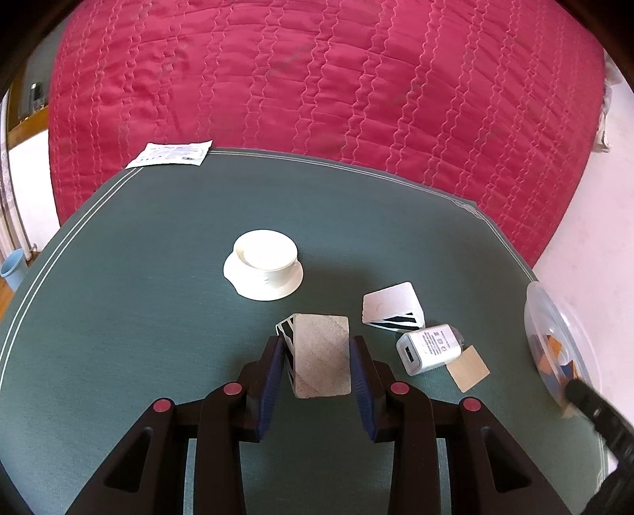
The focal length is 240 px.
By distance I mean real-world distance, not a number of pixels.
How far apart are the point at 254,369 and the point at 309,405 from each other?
5.8cm

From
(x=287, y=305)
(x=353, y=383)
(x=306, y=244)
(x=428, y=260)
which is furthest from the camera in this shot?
(x=428, y=260)

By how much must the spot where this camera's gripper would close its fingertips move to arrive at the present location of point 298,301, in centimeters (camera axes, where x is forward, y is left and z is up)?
(5.3, 1.5, 1.7)

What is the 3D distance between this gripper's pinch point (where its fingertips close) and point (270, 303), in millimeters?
60

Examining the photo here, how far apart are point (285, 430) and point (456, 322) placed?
18.0cm

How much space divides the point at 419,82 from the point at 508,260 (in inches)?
15.21

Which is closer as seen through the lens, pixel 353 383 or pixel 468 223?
pixel 353 383

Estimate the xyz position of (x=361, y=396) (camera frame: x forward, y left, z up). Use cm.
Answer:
(8.7, -1.7, -4.6)

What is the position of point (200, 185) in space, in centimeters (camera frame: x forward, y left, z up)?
(28.0, 15.6, 12.2)

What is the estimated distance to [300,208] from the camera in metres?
0.284

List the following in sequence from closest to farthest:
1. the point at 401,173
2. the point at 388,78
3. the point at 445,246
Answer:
the point at 445,246 → the point at 388,78 → the point at 401,173

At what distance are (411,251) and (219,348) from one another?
0.230 m

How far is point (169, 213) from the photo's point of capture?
0.739 feet

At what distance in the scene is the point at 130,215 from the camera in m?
0.210

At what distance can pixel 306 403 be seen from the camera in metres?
0.130

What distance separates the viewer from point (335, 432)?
0.120m

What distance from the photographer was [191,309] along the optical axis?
15.5 centimetres

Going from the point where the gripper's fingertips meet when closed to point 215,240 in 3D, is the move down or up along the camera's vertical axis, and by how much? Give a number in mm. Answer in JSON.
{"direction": "up", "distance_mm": 69}

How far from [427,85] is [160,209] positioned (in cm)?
51.3

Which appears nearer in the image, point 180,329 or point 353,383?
point 353,383

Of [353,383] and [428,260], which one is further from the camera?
[428,260]

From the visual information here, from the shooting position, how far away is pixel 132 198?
0.232m

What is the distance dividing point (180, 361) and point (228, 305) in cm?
5.4

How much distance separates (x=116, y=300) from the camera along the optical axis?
0.139 m

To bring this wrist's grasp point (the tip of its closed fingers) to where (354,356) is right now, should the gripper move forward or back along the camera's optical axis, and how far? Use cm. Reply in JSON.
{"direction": "back", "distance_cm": 2.7}

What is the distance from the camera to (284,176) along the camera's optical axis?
0.342 m

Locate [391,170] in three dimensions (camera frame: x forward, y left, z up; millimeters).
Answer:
(473, -156, 231)
